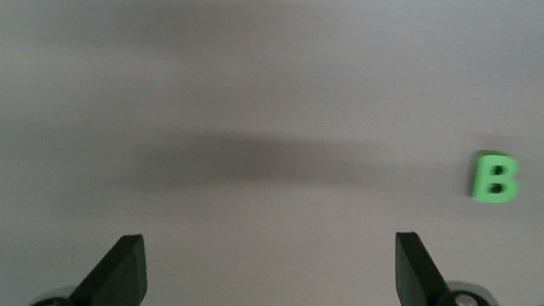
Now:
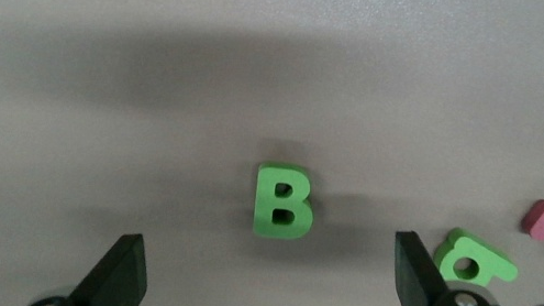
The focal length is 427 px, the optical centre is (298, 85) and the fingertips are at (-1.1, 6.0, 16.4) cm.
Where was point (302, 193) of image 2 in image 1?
[512, 170]
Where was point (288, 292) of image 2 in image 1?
[490, 239]
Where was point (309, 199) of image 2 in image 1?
[516, 174]
